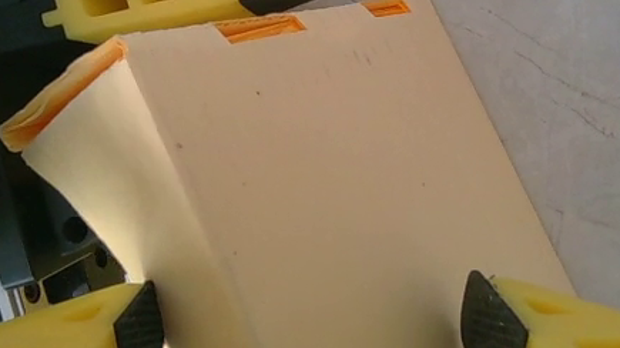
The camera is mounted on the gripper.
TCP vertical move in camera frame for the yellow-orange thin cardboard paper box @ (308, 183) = Up.
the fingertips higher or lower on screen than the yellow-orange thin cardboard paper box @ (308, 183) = Lower.
